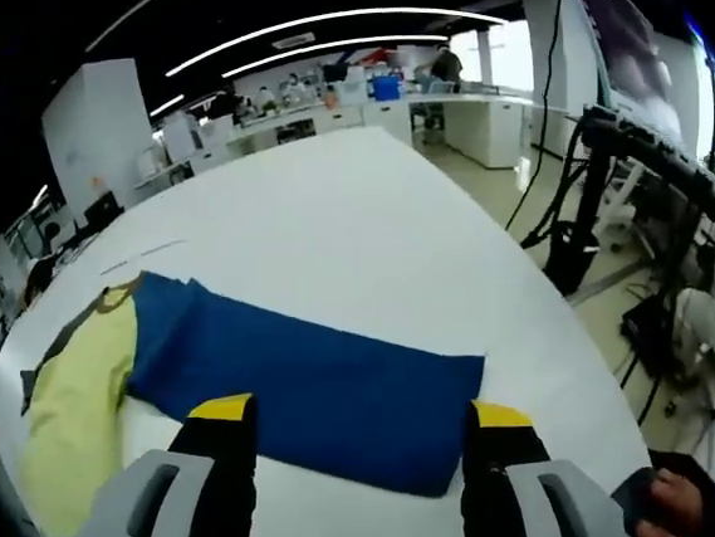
Range to point (300, 235) in millimeters? 319 millimetres
Can you tell how much farther the camera is from point (259, 234) than from the blue sleeve seen at (304, 389) in millimeters? 188 millimetres
What's the depth to point (500, 82) in millimeters? 3420 millimetres
Farther one, point (357, 470) or point (357, 281)? Point (357, 281)
Please give distance of point (229, 365) from the blue sleeve seen at (304, 389). Answer in millimeters. 68 millimetres
how far apart point (500, 82) and point (300, 235)
Answer in millimeters. 5265 millimetres
Along the viewing direction, how far away is point (446, 450) in millimeters? 112 millimetres
